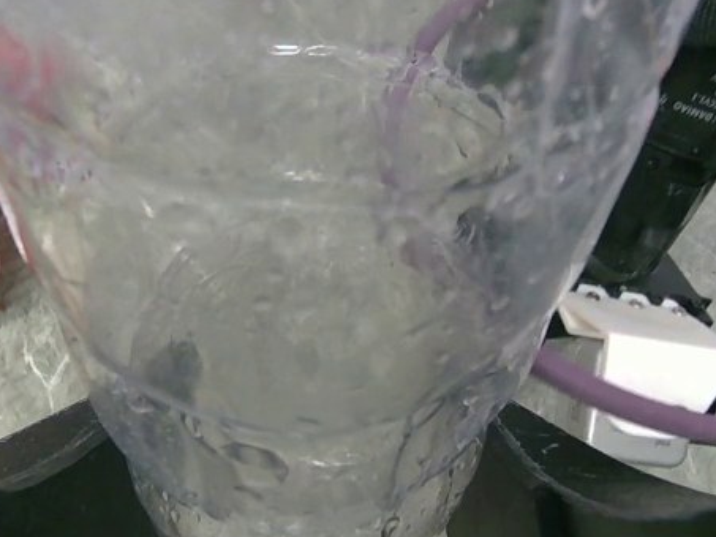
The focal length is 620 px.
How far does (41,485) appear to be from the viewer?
0.069m

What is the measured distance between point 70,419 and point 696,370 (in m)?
0.200

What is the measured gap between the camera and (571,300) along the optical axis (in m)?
0.243

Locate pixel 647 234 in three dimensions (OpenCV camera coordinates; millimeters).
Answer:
(117, -14, 253)

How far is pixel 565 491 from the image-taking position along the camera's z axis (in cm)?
6.7

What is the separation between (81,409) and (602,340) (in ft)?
0.570

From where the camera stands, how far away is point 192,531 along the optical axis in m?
0.093

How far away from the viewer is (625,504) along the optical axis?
0.060 meters

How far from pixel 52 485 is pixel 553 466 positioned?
0.203ft

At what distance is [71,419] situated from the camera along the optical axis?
0.311ft

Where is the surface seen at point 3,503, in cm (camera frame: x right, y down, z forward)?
(-3.6, 2.4, 6.1)

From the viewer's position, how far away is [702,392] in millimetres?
214

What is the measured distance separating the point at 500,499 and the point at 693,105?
198 mm

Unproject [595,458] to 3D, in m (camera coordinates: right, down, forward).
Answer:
(0.032, 0.026, 0.084)

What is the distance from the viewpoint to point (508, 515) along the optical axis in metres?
0.077

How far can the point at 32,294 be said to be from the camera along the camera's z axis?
1.216 ft
